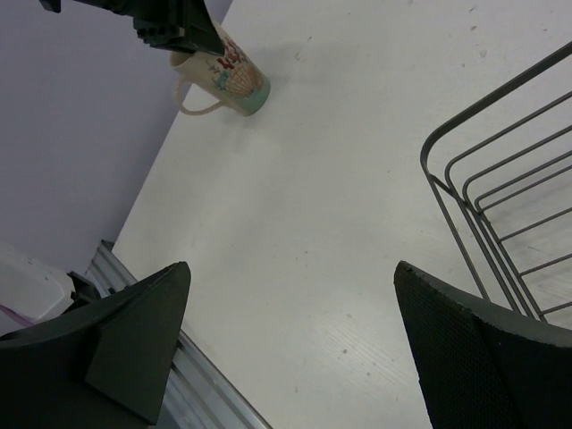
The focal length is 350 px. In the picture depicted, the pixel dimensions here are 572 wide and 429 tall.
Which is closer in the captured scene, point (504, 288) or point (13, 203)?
point (504, 288)

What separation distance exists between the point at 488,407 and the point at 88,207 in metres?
0.81

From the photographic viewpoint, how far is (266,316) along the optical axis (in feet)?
1.42

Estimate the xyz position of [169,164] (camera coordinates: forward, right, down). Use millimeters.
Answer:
(711, -251, -114)

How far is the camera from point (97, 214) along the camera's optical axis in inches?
29.61

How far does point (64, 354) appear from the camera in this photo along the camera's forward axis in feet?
0.23

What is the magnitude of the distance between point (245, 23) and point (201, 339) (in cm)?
59.9

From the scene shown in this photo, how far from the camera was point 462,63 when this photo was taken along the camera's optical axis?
0.38 m

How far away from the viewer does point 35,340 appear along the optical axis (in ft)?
0.22

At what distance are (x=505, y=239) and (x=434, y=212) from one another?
67 millimetres

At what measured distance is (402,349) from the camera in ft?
1.05

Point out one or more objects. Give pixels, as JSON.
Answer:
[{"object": "black wire dish rack", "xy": [500, 192]}]

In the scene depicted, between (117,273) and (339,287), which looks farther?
(117,273)

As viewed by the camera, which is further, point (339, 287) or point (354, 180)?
point (354, 180)

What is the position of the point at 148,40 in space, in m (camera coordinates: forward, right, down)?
(0.417, -0.173, -0.215)

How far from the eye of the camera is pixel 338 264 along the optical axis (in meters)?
0.39

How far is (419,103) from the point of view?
1.285 ft

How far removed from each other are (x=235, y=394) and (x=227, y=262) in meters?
0.17
